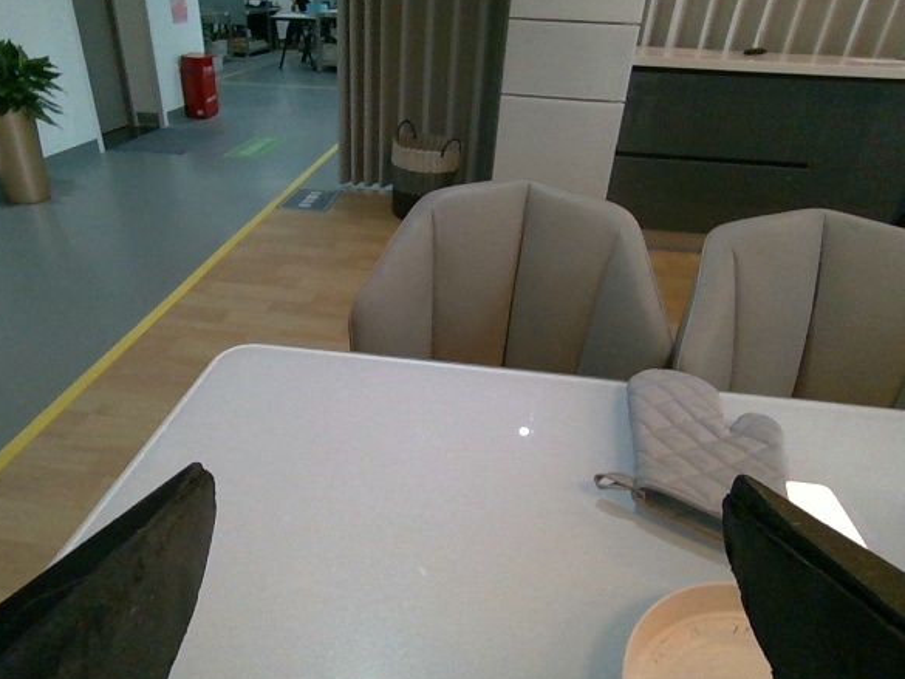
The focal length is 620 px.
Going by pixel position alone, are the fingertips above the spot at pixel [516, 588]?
yes
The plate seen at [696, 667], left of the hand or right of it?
right
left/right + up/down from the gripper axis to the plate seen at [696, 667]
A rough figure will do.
right 0.19 meters, down 0.33 meters
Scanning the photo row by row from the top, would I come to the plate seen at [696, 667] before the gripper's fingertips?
no
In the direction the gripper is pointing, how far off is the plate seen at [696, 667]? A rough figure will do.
roughly 0.19 meters
